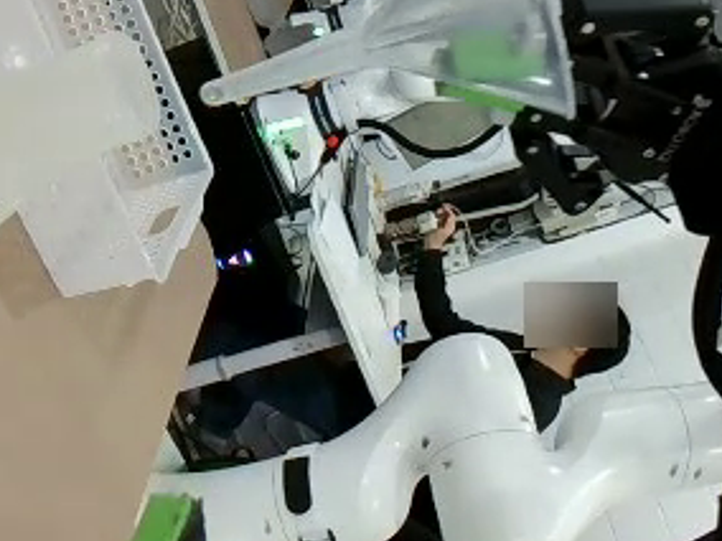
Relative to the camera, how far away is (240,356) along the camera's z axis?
2129 mm

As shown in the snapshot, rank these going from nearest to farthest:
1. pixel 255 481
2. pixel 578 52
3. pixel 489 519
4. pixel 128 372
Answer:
pixel 578 52, pixel 128 372, pixel 489 519, pixel 255 481

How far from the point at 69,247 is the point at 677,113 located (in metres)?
0.39

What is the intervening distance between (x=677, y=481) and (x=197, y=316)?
1.504ft

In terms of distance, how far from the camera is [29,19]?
1.653 feet

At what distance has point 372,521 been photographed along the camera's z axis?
82.8cm

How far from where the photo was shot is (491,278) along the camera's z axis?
4575 mm

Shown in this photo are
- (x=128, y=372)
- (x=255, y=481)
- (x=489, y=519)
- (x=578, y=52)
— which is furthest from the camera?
(x=255, y=481)

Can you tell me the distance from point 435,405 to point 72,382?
37.8 centimetres

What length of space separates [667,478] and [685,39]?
522 mm

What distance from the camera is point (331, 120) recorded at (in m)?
1.95

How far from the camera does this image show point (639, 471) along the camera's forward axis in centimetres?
76.0

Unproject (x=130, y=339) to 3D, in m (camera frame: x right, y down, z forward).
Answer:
(-0.175, 0.052, 0.681)

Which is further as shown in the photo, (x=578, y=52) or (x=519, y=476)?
(x=519, y=476)

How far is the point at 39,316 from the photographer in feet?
1.83

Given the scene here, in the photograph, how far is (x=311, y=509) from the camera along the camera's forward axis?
0.82 meters

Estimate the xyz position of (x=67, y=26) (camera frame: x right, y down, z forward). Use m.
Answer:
(-0.242, -0.196, 0.707)

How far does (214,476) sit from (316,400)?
1.70 m

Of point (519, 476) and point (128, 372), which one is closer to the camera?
point (128, 372)

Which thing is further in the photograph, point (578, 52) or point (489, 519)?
point (489, 519)

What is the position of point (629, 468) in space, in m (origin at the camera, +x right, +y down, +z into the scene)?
(0.229, 0.173, 0.758)

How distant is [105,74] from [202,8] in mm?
1378

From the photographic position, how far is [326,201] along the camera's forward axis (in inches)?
83.36
